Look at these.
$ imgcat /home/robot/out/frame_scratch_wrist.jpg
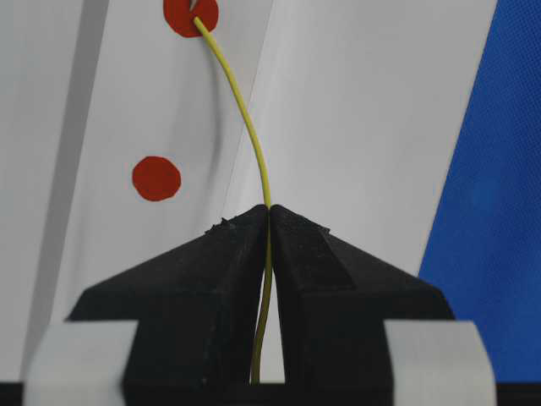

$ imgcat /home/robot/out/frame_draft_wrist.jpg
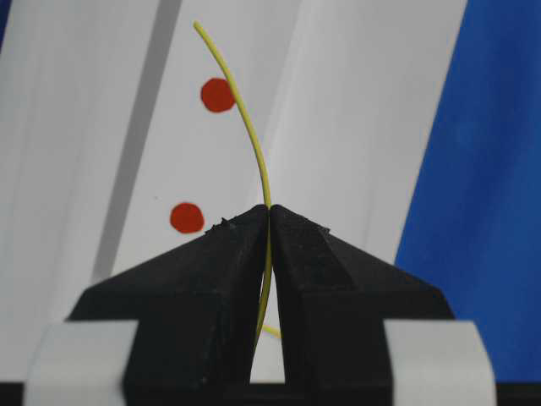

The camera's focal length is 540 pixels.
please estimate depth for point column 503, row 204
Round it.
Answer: 30 cm.
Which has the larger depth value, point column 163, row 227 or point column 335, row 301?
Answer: Point column 163, row 227.
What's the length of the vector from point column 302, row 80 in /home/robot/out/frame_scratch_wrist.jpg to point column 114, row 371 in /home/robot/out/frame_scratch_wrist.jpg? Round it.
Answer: 17 cm.
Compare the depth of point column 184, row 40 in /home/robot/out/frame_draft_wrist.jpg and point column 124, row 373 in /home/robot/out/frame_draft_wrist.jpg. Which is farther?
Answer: Point column 184, row 40 in /home/robot/out/frame_draft_wrist.jpg.
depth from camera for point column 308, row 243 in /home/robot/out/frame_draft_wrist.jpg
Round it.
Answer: 11 cm.
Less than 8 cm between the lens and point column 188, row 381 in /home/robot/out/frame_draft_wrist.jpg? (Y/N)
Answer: Y.
